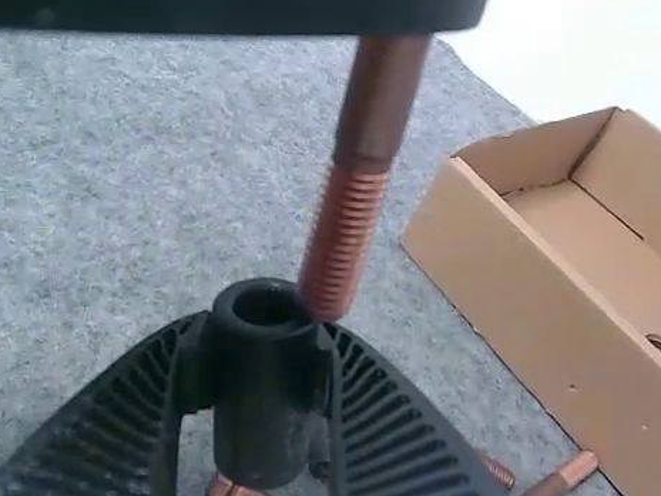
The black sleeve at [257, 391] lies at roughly 11.9 centimeters from the camera.
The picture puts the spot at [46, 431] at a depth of 8.9 centimeters.
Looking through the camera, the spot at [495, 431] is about 31.2 centimeters away.
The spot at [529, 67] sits 52.3 centimeters from the camera.
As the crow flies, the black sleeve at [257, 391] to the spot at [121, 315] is 18.4 centimeters.
